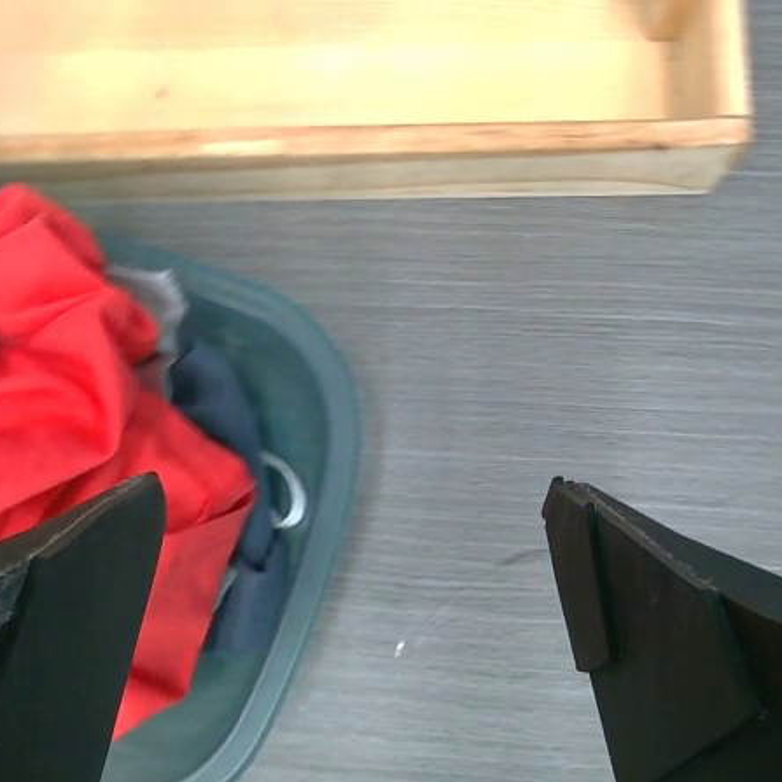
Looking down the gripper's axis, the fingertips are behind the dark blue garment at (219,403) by 138 mm.
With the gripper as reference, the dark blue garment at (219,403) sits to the left.
